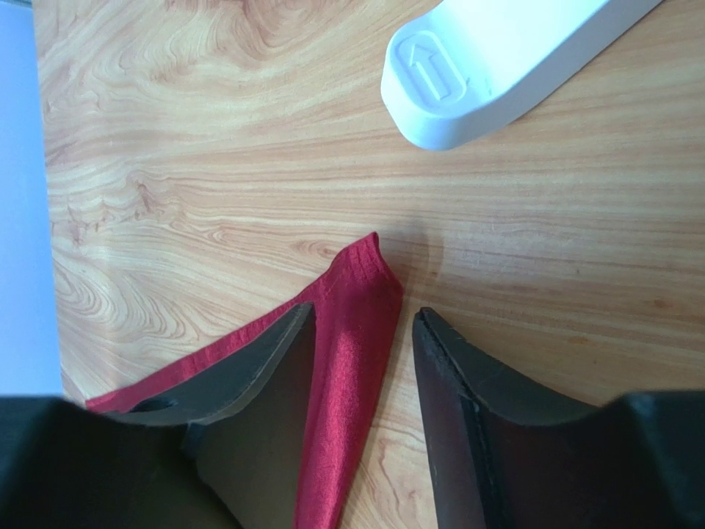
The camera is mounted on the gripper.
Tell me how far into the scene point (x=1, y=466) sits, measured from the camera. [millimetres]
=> 32 mm.
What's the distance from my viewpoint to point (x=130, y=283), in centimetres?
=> 35.7 cm.
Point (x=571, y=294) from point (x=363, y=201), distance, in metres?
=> 0.079 m.
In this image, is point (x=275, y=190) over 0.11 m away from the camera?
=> Yep.
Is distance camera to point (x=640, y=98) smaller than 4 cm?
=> Nope.
